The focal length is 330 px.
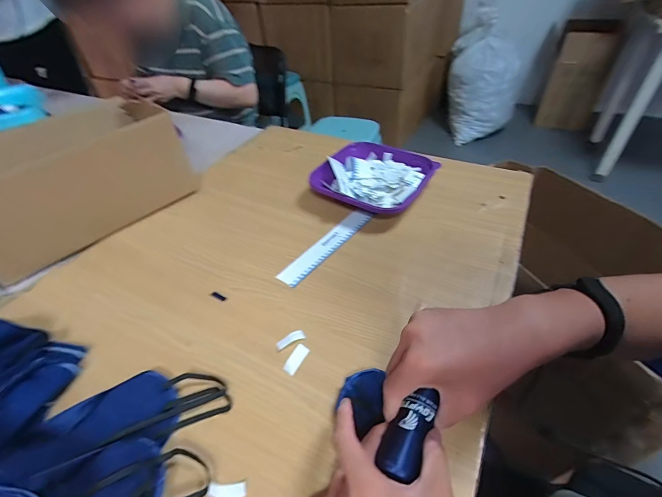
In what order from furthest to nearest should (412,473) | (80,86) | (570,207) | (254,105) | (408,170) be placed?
(80,86), (254,105), (570,207), (408,170), (412,473)

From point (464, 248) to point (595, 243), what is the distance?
798 mm

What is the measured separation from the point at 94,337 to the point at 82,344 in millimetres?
13

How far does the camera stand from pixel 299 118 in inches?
81.12

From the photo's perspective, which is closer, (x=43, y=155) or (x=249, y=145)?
(x=43, y=155)

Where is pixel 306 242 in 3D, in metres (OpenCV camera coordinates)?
(-0.039, -0.009, 0.520)

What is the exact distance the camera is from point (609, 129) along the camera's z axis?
2189 mm

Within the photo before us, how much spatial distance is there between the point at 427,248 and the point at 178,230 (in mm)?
400

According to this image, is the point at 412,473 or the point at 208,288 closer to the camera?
the point at 412,473

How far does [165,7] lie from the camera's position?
977 millimetres

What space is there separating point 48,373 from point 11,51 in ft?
5.405

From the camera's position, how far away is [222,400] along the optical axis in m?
0.343

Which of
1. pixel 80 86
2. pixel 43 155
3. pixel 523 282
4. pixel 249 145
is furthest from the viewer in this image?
pixel 80 86

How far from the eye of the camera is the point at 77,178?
48.0 cm

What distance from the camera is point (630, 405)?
22.54 inches

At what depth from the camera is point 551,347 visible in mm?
247

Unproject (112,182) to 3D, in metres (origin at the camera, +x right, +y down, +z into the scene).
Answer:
(-0.338, -0.101, 0.516)

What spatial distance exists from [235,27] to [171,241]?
2.818 feet

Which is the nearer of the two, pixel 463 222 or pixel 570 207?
pixel 463 222

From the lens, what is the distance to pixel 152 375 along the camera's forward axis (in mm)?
348

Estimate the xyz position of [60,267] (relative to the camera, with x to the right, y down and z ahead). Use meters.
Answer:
(-0.402, 0.028, 0.495)

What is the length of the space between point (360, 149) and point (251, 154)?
247mm

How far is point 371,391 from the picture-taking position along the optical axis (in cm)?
33.3
